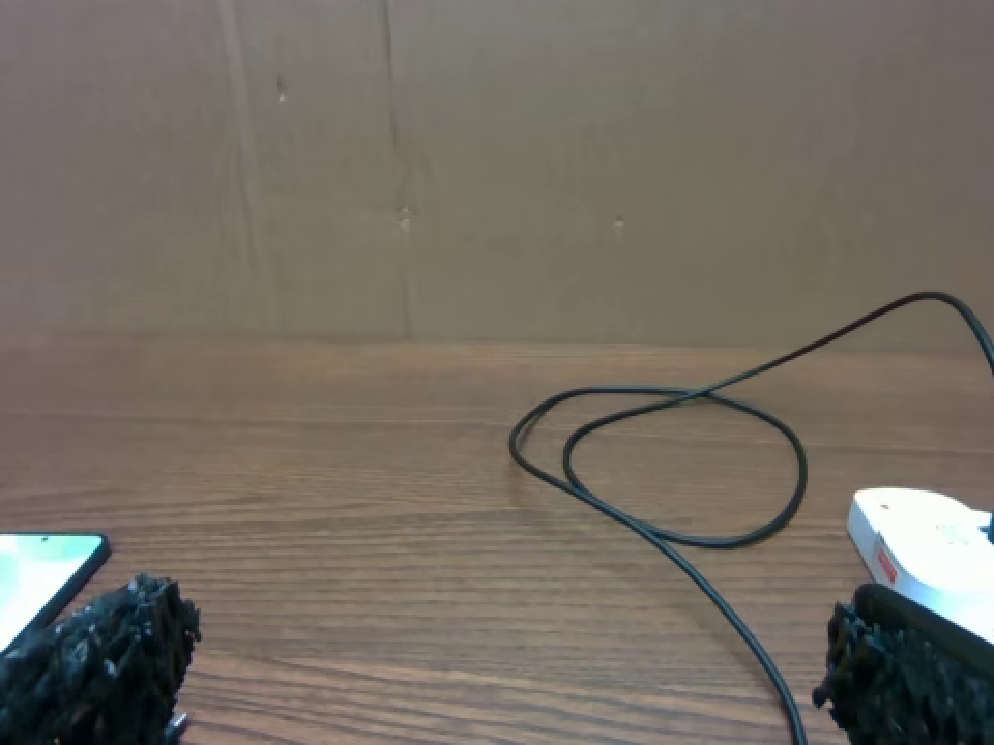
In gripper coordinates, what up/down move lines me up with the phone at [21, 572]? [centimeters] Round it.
down 17 cm
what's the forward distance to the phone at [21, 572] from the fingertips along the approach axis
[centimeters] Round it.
~20 cm
